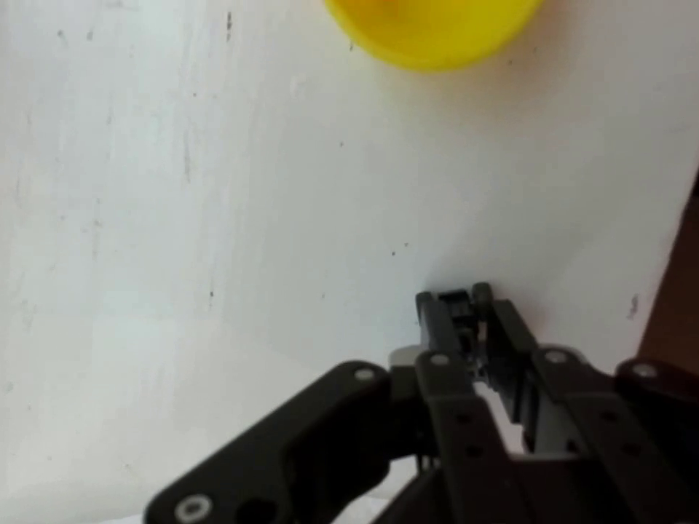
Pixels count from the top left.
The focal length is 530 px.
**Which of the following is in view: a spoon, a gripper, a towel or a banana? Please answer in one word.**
Gripper

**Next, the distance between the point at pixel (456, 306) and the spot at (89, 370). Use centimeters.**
About 13.0cm apart.

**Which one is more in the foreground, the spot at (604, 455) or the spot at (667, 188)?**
The nearer one is the spot at (604, 455).

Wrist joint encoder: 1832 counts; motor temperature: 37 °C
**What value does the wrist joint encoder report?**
1832 counts

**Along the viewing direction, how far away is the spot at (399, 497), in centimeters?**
It's 8.8cm away.

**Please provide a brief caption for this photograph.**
Robot gripper above a scuffed surface

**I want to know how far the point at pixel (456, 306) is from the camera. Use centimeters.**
I'd estimate 17.1cm.

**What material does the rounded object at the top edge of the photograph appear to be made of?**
It appears to be made of plastic.

